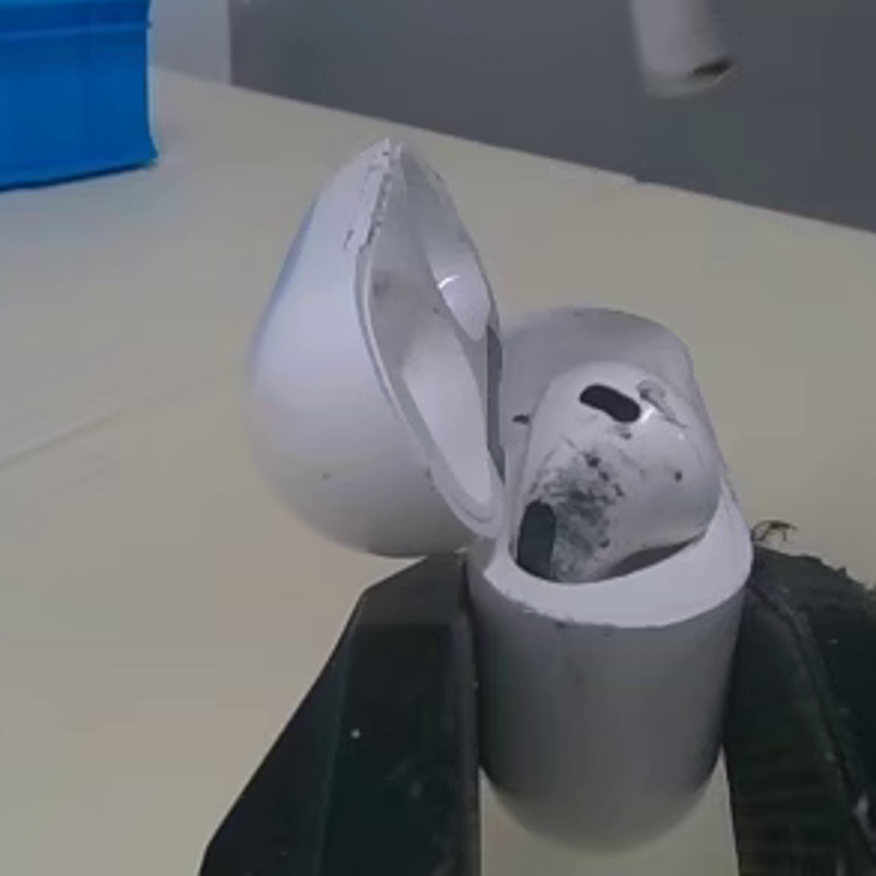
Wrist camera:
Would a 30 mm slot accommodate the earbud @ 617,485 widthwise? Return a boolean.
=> True
